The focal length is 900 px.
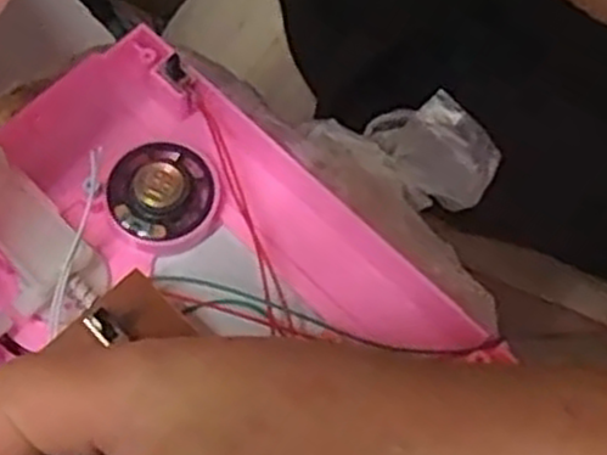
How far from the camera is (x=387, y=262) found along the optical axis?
9.32 inches

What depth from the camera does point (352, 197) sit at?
243 mm

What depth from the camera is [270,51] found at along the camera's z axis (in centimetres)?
39.6

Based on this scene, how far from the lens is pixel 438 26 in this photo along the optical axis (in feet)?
1.06

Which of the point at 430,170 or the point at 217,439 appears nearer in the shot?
the point at 217,439

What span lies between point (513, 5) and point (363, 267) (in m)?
0.13

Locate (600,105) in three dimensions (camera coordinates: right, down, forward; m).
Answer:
(0.092, -0.039, 0.313)

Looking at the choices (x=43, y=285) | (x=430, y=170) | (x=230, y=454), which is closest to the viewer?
(x=230, y=454)

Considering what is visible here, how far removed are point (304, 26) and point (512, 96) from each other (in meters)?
0.09

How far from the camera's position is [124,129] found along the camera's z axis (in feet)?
0.81

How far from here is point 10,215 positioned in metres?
0.23

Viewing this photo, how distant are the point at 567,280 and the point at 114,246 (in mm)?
180

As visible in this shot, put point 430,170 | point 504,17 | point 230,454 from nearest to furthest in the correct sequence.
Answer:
point 230,454 < point 430,170 < point 504,17

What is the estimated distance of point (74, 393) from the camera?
163 millimetres

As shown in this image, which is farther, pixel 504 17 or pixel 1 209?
pixel 504 17

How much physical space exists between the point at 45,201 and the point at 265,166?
0.06m

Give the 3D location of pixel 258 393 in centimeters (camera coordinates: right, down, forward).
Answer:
(-0.8, 2.8, 15.2)

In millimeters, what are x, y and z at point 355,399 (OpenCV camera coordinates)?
(8, 28, 152)

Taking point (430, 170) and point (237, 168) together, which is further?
point (430, 170)

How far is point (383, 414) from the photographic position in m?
0.15

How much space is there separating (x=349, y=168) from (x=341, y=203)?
12 millimetres

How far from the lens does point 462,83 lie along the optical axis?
32.4 centimetres

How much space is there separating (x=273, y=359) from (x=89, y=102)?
4.55 inches
